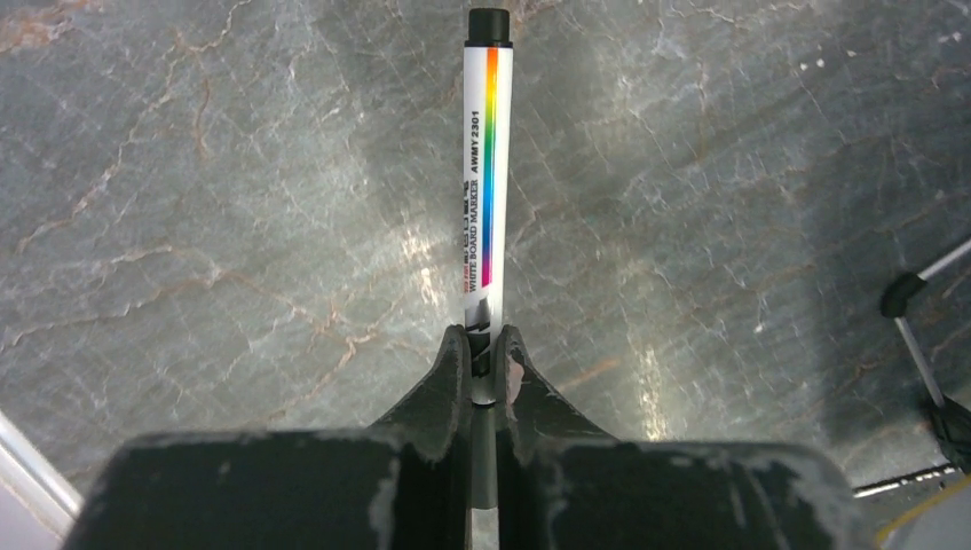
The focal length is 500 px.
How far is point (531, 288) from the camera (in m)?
0.237
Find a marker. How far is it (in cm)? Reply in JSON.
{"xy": [487, 91], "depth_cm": 11.0}
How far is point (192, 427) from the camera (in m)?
0.248
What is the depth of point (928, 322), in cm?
28.1
